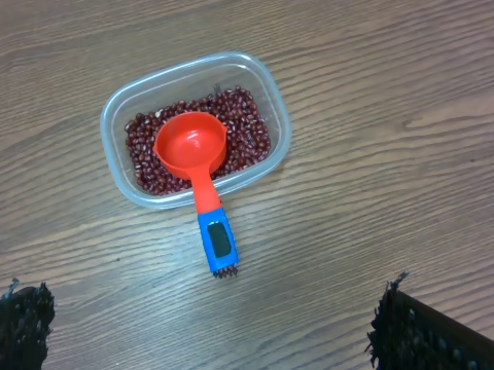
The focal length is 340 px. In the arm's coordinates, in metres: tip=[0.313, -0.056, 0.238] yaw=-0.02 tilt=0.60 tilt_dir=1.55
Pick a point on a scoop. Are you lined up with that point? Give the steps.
Scoop: at (191, 138)
Where the gripper would land if lowered vertically: (218, 266)
Gap right in the image ~ -0.026 m
Gap up in the image ~ 0.115 m
Image right, in the arm's axes = (cos(yaw), sin(yaw)) = (cos(-0.02), sin(-0.02)) = (1.000, -0.020)
Image up, in the arm's axes = (-sin(yaw), cos(yaw)) = (0.020, 1.000)
Move = gap right * image right + gap up * image up = -0.026 * (1.000, -0.020) + 0.115 * (0.020, 1.000) = (-0.024, 0.116) m
New position = tip + move = (0.313, -0.056) + (-0.024, 0.116) = (0.289, 0.060) m
Distance to move = sqrt((-0.024)**2 + 0.116**2) = 0.118 m
Lined up (within 0.02 m)? 0.118 >= 0.02, so no
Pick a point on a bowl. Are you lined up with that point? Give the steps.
Bowl: at (184, 82)
Where the gripper would land if lowered vertically: (218, 266)
Gap right in the image ~ -0.032 m
Gap up in the image ~ 0.162 m
Image right, in the arm's axes = (cos(yaw), sin(yaw)) = (cos(-0.02), sin(-0.02)) = (1.000, -0.020)
Image up, in the arm's axes = (-sin(yaw), cos(yaw)) = (0.020, 1.000)
Move = gap right * image right + gap up * image up = -0.032 * (1.000, -0.020) + 0.162 * (0.020, 1.000) = (-0.029, 0.163) m
New position = tip + move = (0.313, -0.056) + (-0.029, 0.163) = (0.284, 0.107) m
Distance to move = sqrt((-0.029)**2 + 0.163**2) = 0.166 m
Lined up (within 0.02 m)? 0.166 >= 0.02, so no
